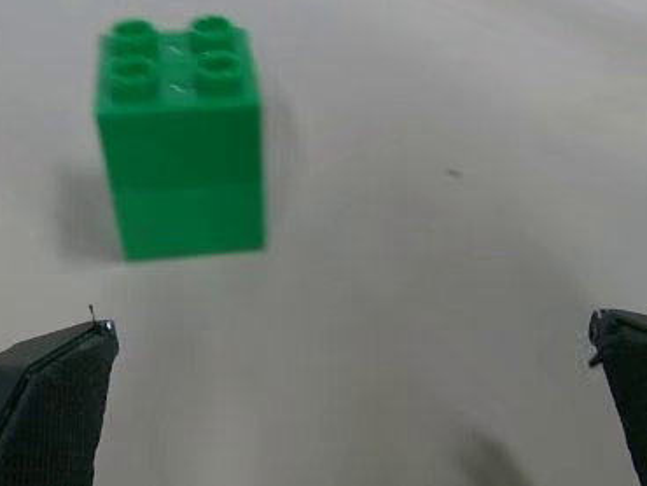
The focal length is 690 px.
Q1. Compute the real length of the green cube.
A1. 4.6 centimetres.

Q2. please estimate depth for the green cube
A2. 12.7 centimetres.

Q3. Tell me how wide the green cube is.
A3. 3.0 centimetres.

